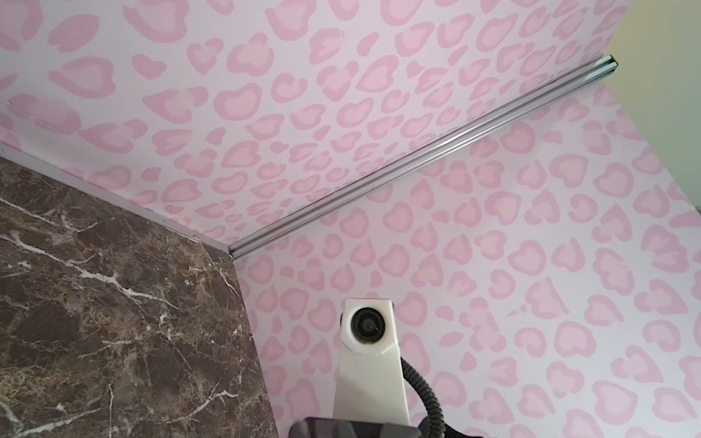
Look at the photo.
Looking through the camera, the point at (267, 350) is about 34.0in away.
The point at (77, 399) lies at roughly 13.9in from the camera.
The z-distance from the camera to the point at (317, 143) is 27.5in.
Of the point at (188, 194) and the point at (66, 18), the camera is closer to the point at (66, 18).
Taking depth into account, the point at (77, 399) and the point at (342, 188) are 25.7in apart.
